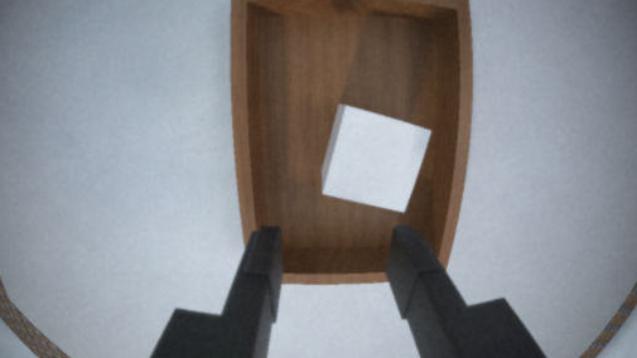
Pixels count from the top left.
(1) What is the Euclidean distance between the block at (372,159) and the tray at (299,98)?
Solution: ~5.8 centimetres
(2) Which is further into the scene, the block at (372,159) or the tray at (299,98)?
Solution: The tray
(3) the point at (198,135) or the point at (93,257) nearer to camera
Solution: The point at (198,135)
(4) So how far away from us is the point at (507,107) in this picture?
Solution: ~14.6 centimetres
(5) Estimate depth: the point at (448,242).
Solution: ~13.9 centimetres
